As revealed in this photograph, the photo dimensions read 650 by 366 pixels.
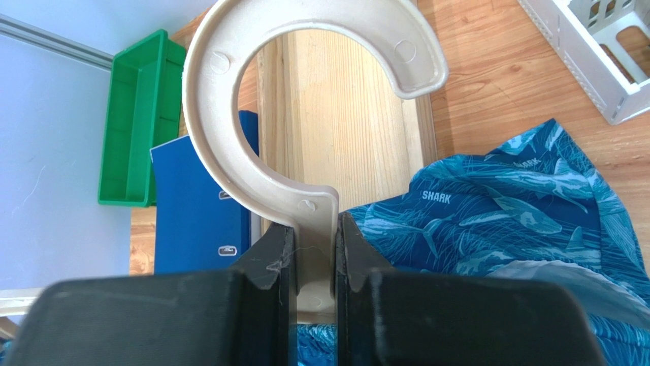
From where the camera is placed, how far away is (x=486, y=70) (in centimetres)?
35.1

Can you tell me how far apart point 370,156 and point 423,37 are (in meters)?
0.325

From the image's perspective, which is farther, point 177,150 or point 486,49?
point 177,150

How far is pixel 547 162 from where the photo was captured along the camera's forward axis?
0.291 meters

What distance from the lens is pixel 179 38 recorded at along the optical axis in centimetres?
74.4

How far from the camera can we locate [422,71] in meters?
0.100

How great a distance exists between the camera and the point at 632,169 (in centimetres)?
27.4

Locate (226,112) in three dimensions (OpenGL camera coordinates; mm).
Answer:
(-30, 22, -103)

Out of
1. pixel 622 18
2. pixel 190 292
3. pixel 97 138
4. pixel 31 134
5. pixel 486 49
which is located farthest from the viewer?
pixel 97 138

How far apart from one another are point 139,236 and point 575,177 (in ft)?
2.700

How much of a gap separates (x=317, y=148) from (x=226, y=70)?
1.230ft

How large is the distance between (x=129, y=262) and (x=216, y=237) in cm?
46.0

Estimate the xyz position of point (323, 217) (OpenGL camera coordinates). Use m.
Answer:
(0.001, -0.012, -0.113)

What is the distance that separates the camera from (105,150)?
2.600 ft

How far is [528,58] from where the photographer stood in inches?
12.95

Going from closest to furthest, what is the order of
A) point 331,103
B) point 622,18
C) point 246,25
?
point 246,25 < point 622,18 < point 331,103

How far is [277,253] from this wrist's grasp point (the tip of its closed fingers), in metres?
0.056

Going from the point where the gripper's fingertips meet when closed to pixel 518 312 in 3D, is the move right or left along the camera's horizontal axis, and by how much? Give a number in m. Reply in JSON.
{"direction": "right", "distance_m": 0.020}

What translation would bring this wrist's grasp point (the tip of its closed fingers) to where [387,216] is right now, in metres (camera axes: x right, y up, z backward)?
(0.071, -0.019, -0.195)

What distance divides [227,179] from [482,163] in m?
0.262

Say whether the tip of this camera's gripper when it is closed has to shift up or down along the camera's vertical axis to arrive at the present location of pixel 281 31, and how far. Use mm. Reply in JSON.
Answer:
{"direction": "up", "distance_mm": 61}

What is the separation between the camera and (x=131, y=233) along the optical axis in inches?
31.36

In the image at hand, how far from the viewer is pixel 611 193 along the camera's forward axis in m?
0.268

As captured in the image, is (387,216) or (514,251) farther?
(387,216)

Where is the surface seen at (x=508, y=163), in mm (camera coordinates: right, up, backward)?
(171, 16, -296)

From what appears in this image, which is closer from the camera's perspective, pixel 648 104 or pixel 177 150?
pixel 648 104

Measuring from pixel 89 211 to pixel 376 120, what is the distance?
2.378ft
